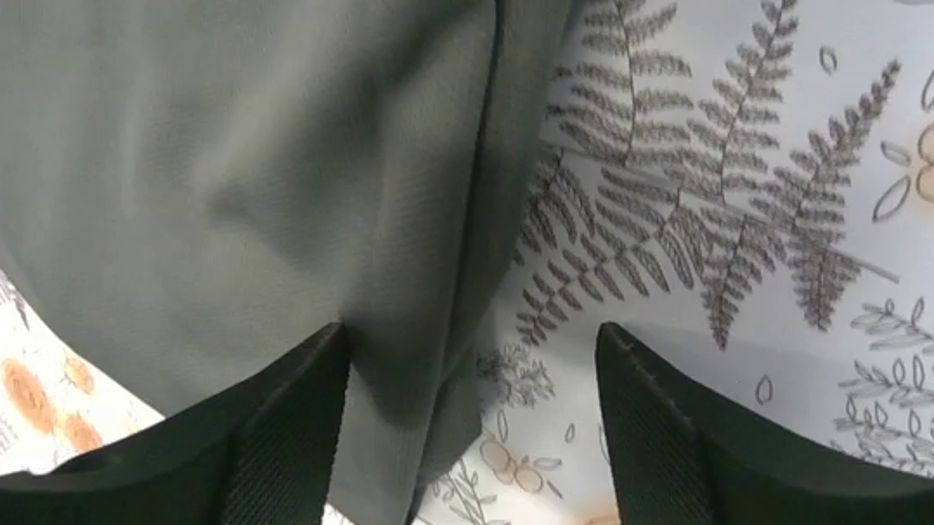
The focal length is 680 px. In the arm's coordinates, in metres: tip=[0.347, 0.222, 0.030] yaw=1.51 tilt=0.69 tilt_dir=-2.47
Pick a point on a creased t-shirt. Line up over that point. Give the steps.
Creased t-shirt: pixel (236, 64)
Spot straight below the gripper: (470, 337)
Gap right in the picture ≈ -0.050 m
Gap up in the picture ≈ 0.057 m
Picture right, in the arm's axes = (cos(yaw), sin(yaw)) = (cos(1.51), sin(1.51)) = (0.061, 0.998)
Picture up, in the arm's axes = (-sin(yaw), cos(yaw)) = (-0.998, 0.061)
Move = gap right * picture right + gap up * picture up = -0.050 * (0.061, 0.998) + 0.057 * (-0.998, 0.061) = (-0.060, -0.046) m
New position = tip + move = (0.347, 0.222) + (-0.060, -0.046) = (0.287, 0.176) m
Length of the move = sqrt((-0.060)^2 + (-0.046)^2) = 0.076 m
Lined up before moving (within 0.02 m)? 0.076 >= 0.02, so no
